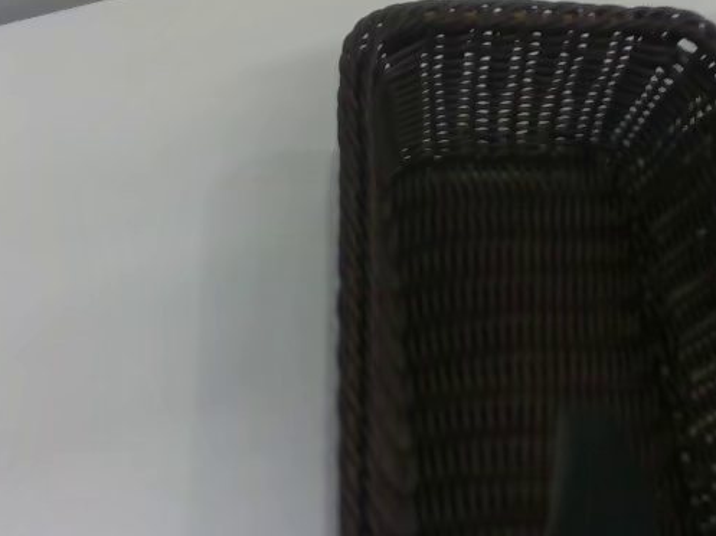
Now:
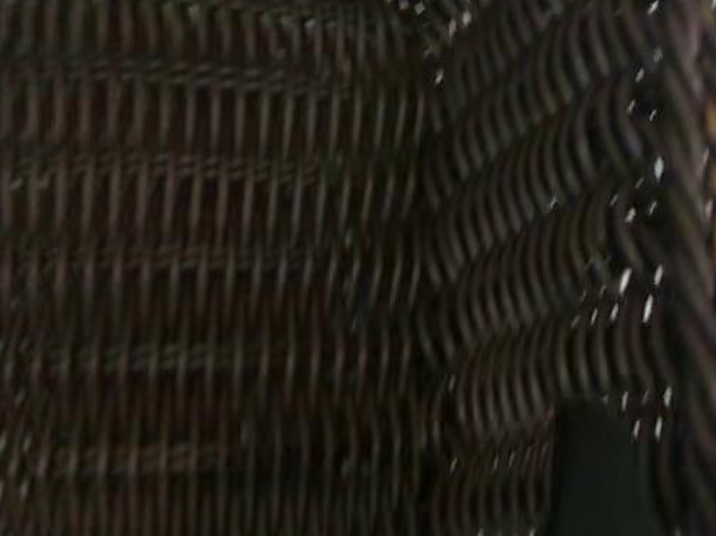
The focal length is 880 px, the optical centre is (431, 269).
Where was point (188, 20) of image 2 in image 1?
[506, 176]
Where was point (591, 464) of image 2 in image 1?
on the gripper
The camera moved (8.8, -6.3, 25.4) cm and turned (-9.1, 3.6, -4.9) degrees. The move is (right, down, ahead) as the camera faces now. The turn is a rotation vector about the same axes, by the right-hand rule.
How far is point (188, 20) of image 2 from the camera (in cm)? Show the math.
Same point in image 1: (506, 176)
Lens distortion: small
Corrected for the turn = (506, 176) rotated by (9.1, -3.6, 4.9) degrees = (466, 36)
Shift in x = 466 - 188 = 278 px
Pixels from centre = 466 - 431 = 35 px
Depth = (focal length × move right - pixels from centre × move ahead) / shift = (880 × 8.8 - 35 × 25.4) / 278 = (7744 - 889) / 278 = 6855 / 278 = 24.7 cm
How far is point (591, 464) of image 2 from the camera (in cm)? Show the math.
Same point in image 1: it moves with the camera, so can't triangulate
Estimated depth ≈ 10.6 cm
